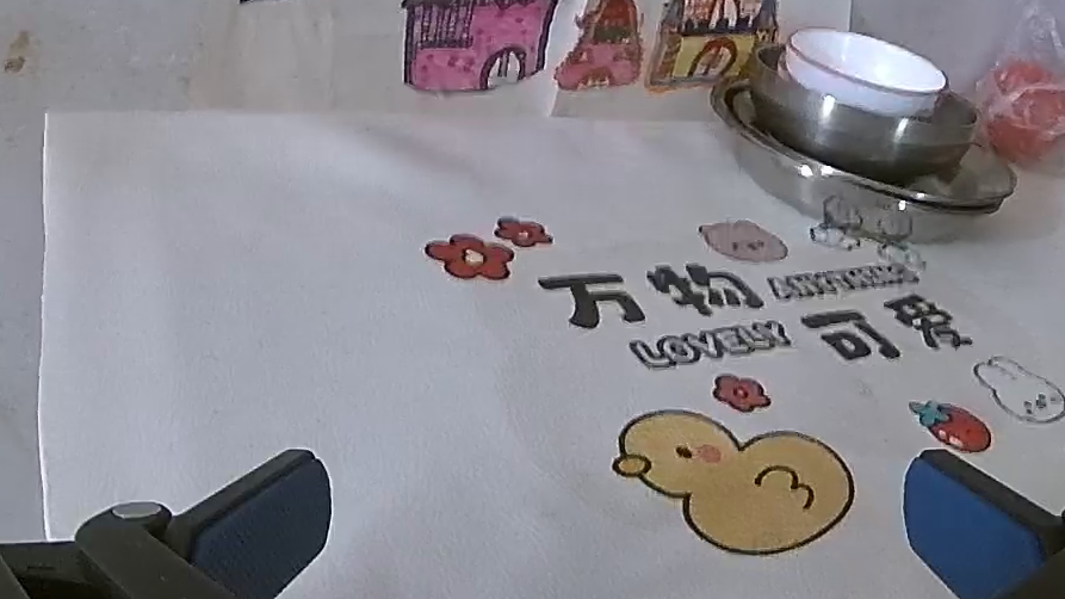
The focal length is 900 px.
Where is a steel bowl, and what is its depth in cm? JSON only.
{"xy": [855, 140], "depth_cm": 42.0}
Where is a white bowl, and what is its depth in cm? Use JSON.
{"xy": [908, 80], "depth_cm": 45.8}
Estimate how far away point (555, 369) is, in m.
0.275
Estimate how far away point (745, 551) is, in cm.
22.3
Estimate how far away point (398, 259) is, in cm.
30.9
